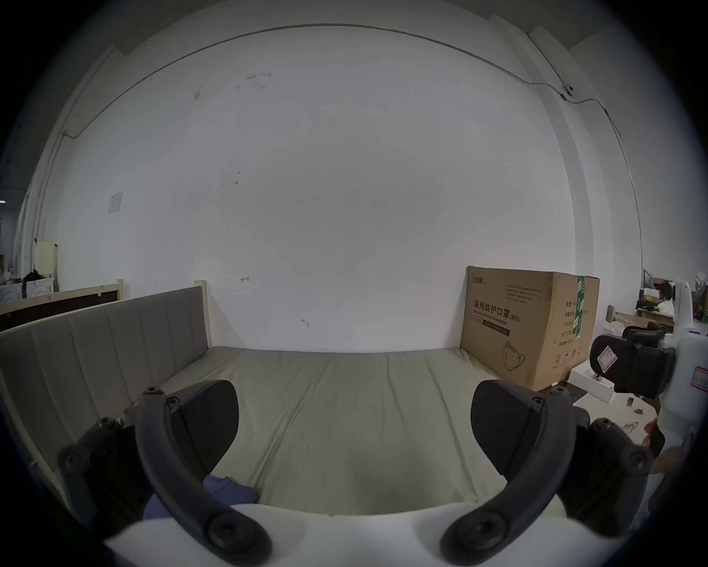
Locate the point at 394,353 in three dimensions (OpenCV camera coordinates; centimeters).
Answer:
(21.8, 37.5, 108.4)

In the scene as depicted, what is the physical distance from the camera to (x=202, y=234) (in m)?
0.990

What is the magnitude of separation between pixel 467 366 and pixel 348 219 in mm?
957

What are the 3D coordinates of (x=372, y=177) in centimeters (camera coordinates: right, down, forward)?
(9.8, -57.8, 103.3)

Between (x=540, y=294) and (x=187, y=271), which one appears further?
(x=187, y=271)

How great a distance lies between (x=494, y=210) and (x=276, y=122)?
1.454 metres

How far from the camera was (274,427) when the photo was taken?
492 mm

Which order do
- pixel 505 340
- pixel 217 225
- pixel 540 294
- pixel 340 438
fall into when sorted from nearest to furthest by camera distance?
pixel 340 438, pixel 540 294, pixel 505 340, pixel 217 225

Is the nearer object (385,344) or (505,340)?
(505,340)

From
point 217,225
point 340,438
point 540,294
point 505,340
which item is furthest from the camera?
point 217,225

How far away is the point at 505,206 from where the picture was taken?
3.588ft

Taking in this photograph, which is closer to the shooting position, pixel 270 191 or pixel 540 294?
pixel 540 294

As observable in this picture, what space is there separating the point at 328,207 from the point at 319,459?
104.7cm

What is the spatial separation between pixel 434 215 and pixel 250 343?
4.146ft

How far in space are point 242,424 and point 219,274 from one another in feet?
2.748

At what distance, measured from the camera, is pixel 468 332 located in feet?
3.604

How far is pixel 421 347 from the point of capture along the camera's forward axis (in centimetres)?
114.4

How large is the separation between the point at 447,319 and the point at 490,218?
2.282ft

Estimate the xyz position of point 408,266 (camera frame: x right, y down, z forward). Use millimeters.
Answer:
(288, -97, 1093)

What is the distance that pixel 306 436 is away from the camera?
47.3cm

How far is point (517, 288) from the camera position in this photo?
28.78 inches

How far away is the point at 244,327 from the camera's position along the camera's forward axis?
106.0 centimetres

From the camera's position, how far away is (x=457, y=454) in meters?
0.382
